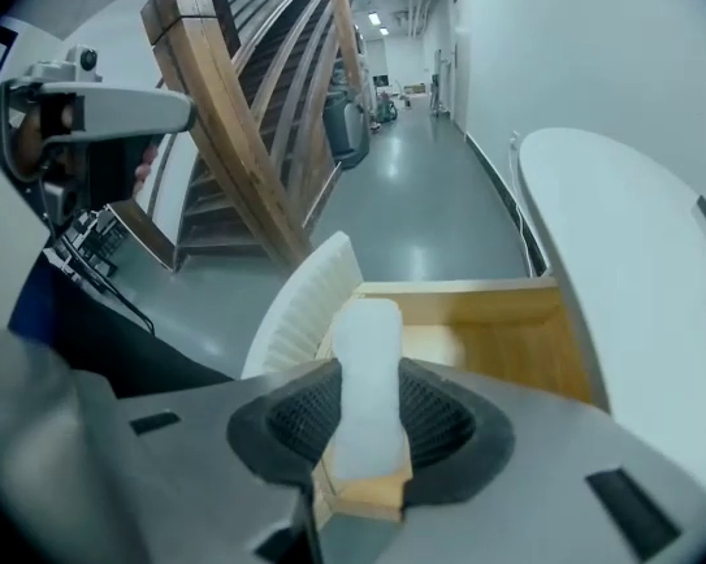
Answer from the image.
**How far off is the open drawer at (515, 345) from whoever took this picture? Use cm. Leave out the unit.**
22.9

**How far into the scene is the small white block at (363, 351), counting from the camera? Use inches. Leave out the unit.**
4.3

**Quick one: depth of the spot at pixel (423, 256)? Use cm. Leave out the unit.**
101.2

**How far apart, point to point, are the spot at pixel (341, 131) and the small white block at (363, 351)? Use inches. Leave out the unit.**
74.5

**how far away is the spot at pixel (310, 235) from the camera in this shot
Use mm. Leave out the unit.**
1285

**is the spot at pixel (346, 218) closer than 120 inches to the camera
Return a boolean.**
True

